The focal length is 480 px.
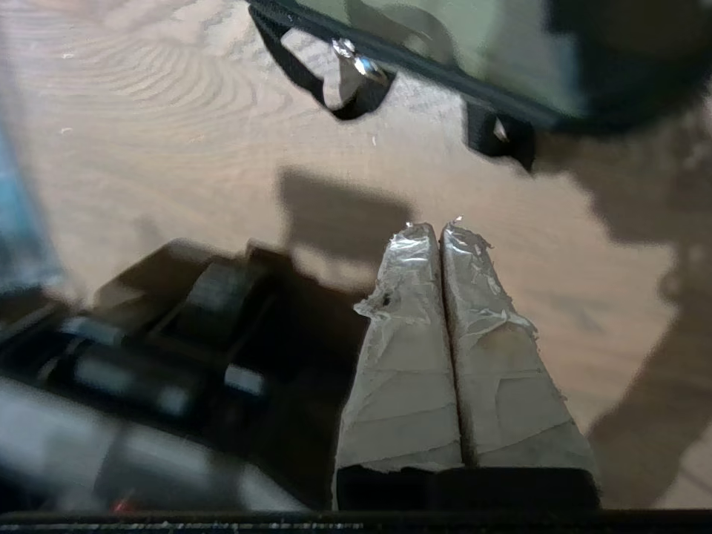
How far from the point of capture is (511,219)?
0.433m

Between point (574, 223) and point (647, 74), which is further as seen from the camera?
point (574, 223)

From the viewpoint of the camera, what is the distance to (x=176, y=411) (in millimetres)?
352

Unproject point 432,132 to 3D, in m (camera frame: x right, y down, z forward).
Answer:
(0.068, -0.119, 0.417)

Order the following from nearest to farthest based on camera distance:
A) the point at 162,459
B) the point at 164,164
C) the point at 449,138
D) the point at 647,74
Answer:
the point at 647,74, the point at 162,459, the point at 449,138, the point at 164,164

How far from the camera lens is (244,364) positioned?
1.397ft

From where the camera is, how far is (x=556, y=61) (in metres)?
0.216

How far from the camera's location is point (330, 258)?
1.697 ft

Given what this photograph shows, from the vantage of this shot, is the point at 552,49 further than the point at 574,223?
No

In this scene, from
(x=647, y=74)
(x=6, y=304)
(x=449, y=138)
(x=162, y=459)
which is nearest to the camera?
(x=647, y=74)

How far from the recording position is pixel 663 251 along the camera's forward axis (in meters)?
0.401

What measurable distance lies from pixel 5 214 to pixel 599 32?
0.664 metres

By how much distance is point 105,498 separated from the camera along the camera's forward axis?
0.356 meters

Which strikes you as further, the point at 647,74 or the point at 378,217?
the point at 378,217

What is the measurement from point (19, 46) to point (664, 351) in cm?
72.1

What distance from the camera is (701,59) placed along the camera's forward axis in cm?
19.6

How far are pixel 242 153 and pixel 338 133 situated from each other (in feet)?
0.353

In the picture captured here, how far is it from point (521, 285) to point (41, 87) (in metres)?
0.540

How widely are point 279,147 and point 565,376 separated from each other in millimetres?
385

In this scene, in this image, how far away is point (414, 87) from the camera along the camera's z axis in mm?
403

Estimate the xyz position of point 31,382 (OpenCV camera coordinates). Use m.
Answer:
(-0.229, 0.082, 0.353)

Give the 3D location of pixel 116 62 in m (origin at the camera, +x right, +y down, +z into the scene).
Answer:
(-0.233, -0.200, 0.483)

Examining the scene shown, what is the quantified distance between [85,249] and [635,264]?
2.072 feet
